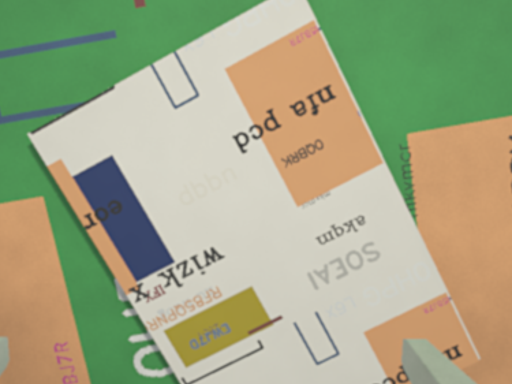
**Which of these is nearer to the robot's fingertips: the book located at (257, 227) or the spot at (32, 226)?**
The book located at (257, 227).

